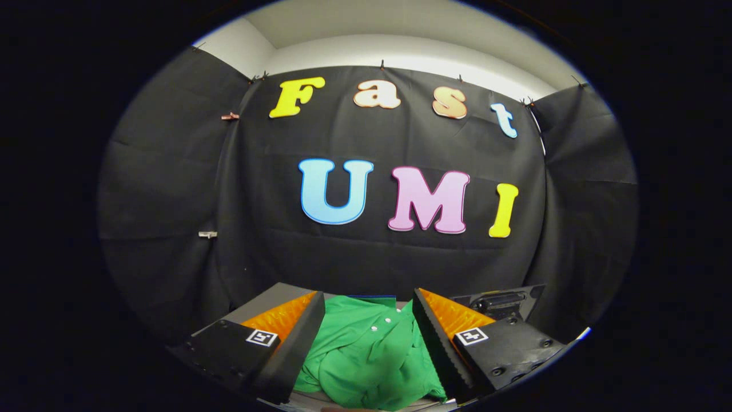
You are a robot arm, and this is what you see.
What distance is there between the point at (250, 122) and the point at (357, 325) (millimetres)? Number only.
=> 1214
Distance of the point at (497, 163) from the lens (millimetres)? Number only.
=> 832
From where the camera stands, is the point at (488, 206) or the point at (357, 325) closer?
=> point at (357, 325)
